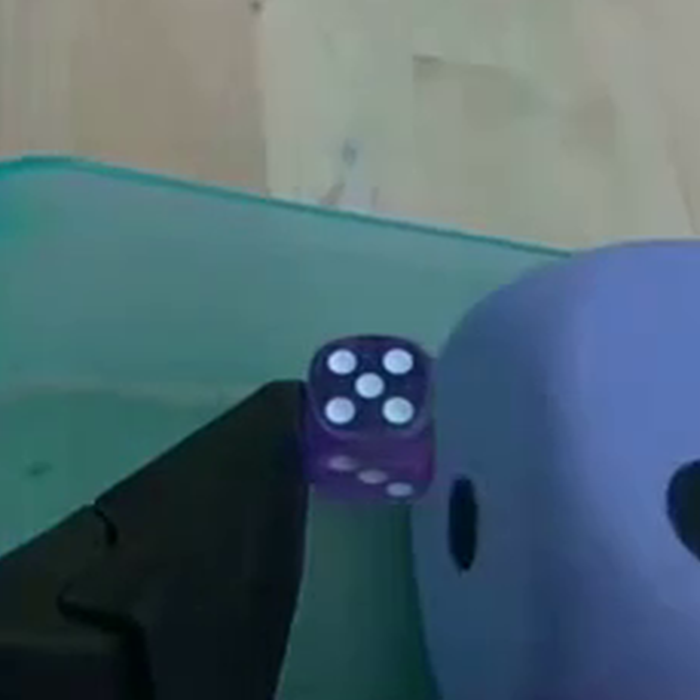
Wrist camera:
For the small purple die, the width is 1.3 cm.
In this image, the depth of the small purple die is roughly 10.0 cm.
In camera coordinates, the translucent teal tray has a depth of 20.4 cm.
